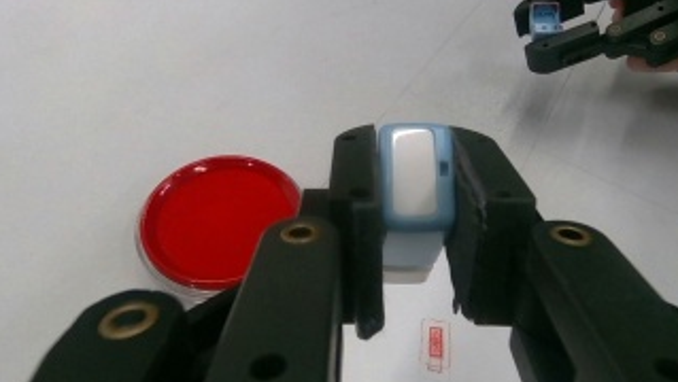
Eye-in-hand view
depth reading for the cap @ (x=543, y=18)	26.8 cm
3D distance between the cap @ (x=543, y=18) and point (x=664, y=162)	12.3 cm
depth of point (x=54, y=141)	26.9 cm
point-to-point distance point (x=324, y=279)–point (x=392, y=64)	28.1 cm
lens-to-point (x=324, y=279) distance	6.8 cm
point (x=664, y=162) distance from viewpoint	28.1 cm
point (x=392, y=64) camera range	32.7 cm
